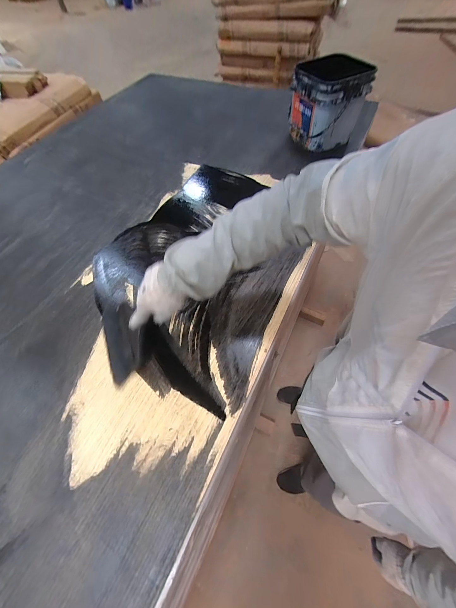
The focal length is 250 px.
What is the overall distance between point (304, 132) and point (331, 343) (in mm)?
1105

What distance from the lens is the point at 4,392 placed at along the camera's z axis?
1.659ft

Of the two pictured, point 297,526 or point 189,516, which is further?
point 297,526

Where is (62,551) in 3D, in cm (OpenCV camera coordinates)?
(-25.0, 37.5, 37.6)

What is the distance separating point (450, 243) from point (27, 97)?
2082 mm

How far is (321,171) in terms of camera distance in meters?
0.351

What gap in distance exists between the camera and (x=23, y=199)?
84.0 cm

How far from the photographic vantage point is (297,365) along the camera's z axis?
141.9 cm

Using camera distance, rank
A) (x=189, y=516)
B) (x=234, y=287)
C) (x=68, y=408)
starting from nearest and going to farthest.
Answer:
1. (x=189, y=516)
2. (x=68, y=408)
3. (x=234, y=287)

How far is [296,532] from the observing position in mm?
1075

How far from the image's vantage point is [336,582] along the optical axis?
0.991 meters

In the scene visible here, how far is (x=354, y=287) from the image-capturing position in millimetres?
1583

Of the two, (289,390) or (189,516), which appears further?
(289,390)

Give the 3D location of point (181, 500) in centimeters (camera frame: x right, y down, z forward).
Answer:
(-7.5, 31.8, 40.3)

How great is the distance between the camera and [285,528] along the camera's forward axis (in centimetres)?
108.2

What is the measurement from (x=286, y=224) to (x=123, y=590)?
584 mm

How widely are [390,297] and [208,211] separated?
60.5 centimetres

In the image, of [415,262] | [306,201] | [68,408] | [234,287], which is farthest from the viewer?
[234,287]

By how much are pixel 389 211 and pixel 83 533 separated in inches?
24.56

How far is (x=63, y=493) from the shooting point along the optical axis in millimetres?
413

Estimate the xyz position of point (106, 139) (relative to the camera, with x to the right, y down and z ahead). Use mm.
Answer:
(-480, -649, 982)

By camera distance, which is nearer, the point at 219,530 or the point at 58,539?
the point at 58,539

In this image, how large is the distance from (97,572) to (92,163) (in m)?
1.089
